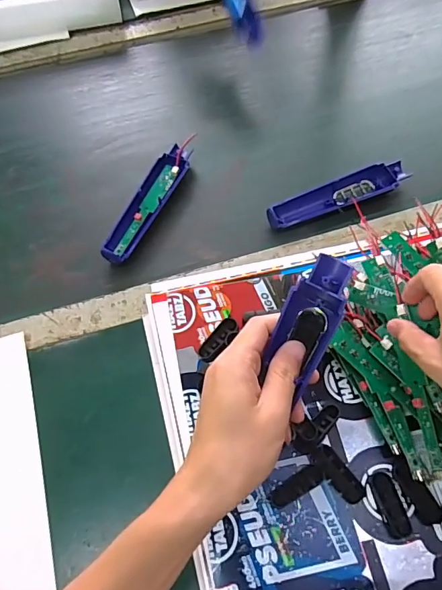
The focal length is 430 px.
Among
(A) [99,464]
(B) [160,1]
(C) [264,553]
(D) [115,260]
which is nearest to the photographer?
(C) [264,553]

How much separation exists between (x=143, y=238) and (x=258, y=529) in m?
0.307

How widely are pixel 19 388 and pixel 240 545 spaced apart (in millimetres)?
238

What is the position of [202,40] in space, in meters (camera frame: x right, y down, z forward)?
(-0.028, -0.381, 0.651)

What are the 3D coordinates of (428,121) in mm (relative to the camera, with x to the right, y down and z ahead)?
(276, -230, 578)

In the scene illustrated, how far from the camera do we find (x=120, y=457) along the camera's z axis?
0.375 m

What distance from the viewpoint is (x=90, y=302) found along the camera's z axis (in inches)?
17.59

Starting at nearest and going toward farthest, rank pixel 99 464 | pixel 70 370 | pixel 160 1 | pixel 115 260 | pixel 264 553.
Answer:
1. pixel 264 553
2. pixel 99 464
3. pixel 70 370
4. pixel 115 260
5. pixel 160 1

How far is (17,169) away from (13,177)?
0.013 m

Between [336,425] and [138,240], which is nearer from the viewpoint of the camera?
[336,425]

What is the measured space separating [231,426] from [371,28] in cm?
67.8

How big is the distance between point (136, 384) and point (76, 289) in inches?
4.98

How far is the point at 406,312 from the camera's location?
0.359m

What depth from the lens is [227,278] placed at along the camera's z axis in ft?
1.447

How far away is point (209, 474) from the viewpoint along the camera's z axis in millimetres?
264

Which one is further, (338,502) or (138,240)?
(138,240)

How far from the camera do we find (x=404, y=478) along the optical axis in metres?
0.349

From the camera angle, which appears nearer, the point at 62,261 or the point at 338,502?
the point at 338,502

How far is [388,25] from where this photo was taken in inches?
26.41

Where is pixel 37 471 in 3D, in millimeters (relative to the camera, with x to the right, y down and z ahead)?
(-157, 152, 374)

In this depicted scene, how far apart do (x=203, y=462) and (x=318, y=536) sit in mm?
137

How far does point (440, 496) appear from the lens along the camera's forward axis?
0.347 m

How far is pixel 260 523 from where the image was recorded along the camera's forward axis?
343mm
